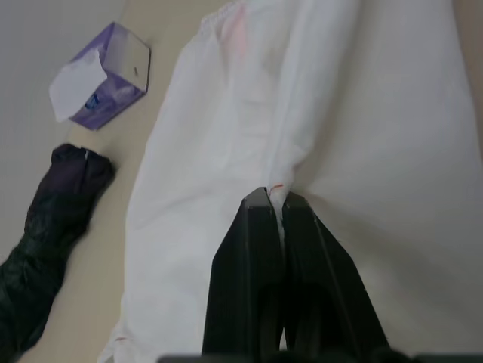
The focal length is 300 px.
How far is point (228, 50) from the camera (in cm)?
21.8
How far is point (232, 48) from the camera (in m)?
0.215
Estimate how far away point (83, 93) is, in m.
0.378
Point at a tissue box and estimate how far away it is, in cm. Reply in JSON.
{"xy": [104, 79], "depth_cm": 35.4}
